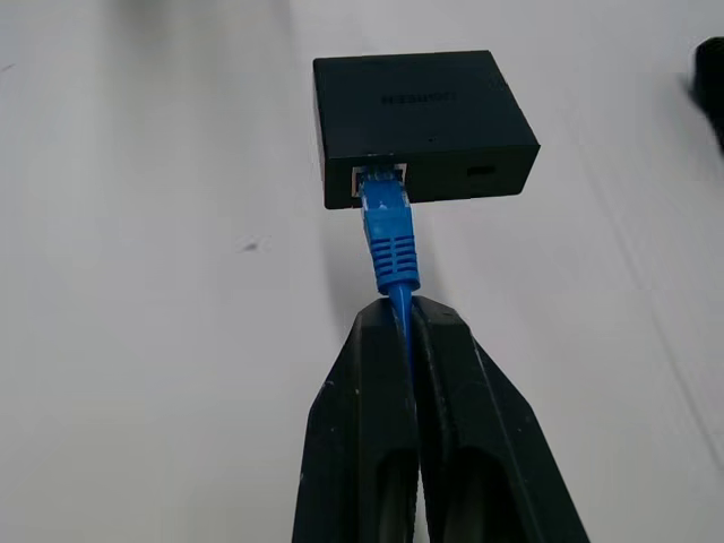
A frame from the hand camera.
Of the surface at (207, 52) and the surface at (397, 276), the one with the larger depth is the surface at (207, 52).
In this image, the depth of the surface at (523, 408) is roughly 67 millimetres.
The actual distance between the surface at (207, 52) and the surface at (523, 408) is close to 272 millimetres.
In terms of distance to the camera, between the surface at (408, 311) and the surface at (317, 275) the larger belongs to the surface at (317, 275).
